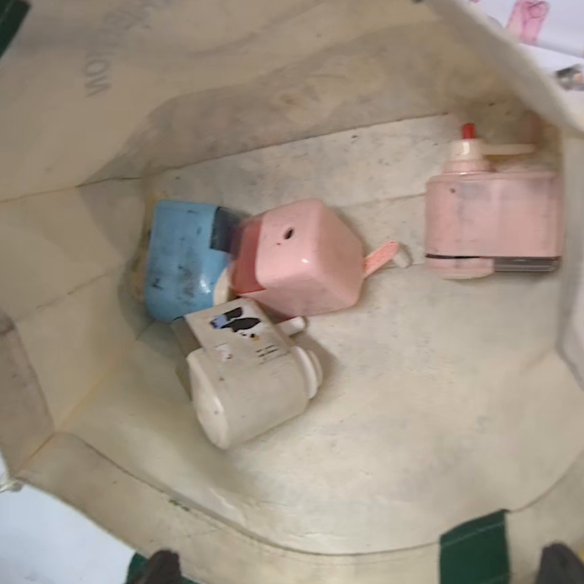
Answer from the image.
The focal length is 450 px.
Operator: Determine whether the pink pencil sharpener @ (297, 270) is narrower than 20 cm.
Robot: yes
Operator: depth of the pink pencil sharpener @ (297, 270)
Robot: about 28.8 cm
